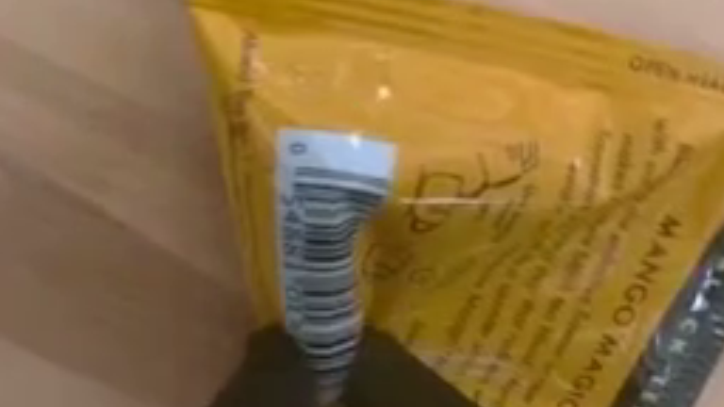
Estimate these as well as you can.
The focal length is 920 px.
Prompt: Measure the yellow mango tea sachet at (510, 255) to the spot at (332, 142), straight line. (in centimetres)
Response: Approx. 2.4 cm.

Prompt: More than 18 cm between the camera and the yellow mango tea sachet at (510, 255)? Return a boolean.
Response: False

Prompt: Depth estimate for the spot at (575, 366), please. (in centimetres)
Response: Approx. 10.7 cm.

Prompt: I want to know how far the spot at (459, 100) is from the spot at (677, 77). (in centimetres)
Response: Approx. 2.3 cm.

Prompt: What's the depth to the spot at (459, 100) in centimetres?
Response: Approx. 9.4 cm.

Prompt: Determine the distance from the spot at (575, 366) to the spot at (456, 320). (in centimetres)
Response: Approx. 1.5 cm.

